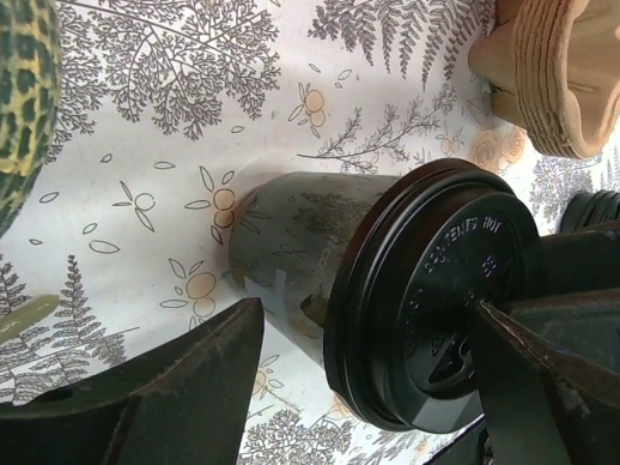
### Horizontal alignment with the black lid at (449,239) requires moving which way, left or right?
right

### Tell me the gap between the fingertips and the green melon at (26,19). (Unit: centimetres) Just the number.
11.0

